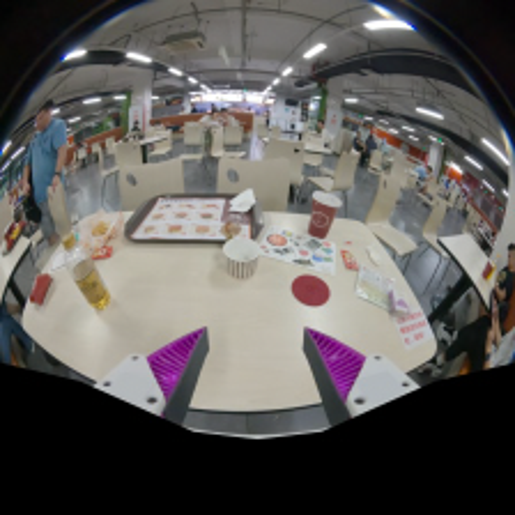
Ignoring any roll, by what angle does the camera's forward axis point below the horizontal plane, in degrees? Around 42°.
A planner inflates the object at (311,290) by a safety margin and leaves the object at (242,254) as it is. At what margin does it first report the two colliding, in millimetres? Around 84 millimetres.
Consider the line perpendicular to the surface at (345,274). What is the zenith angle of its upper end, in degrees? Around 0°.
